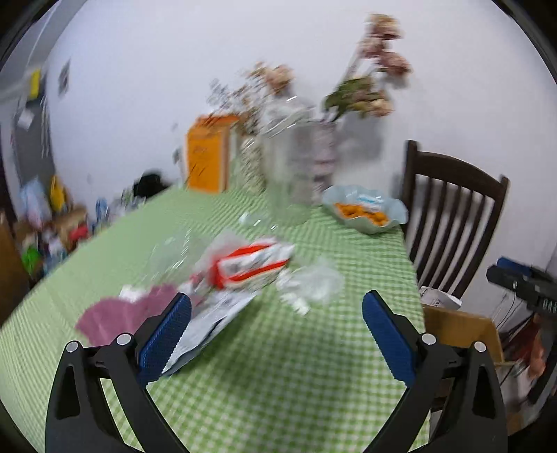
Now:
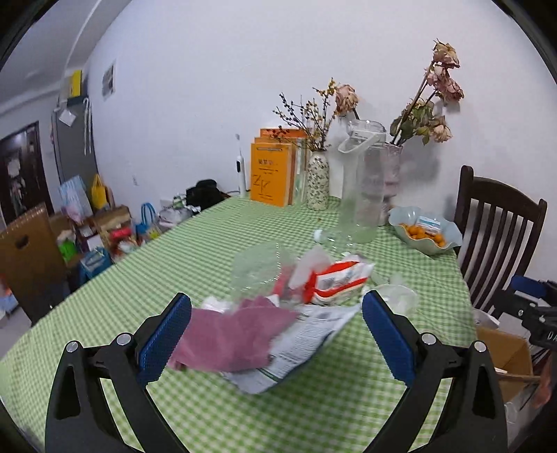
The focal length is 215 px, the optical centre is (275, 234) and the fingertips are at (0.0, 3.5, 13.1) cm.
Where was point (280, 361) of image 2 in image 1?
[177, 348]
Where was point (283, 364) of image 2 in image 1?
[178, 351]
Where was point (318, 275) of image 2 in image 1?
[221, 260]
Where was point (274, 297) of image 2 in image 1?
[188, 284]
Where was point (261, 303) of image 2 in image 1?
[167, 290]
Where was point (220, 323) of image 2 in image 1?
[129, 311]
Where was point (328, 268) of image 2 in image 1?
[233, 252]
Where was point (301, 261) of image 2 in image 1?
[210, 247]
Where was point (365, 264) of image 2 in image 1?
[283, 246]
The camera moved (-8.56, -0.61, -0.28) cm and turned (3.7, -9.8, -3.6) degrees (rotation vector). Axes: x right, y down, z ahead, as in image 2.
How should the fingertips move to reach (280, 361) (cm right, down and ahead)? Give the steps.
Match in image 1: (177, 348)
Lens distortion: too large to triangulate
Depth by eye ≈ 20.5 cm
Right of the camera ≈ 0.5 cm
Down from the camera ≈ 13.9 cm
Offset = (right, down, depth) − fingertips = (0.5, 13.9, 20.5) − (0.0, 3.5, 13.1) = (0.5, 10.4, 7.4) cm
Between the fingers? no
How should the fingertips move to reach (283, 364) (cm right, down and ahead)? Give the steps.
Match in image 1: (178, 351)
Lens distortion: too large to triangulate
Depth by eye ≈ 19.8 cm
Right of the camera ≈ 0.8 cm
Down from the camera ≈ 13.8 cm
Offset = (right, down, depth) − fingertips = (0.8, 13.8, 19.8) − (0.0, 3.5, 13.1) = (0.8, 10.3, 6.7) cm
Between the fingers? no
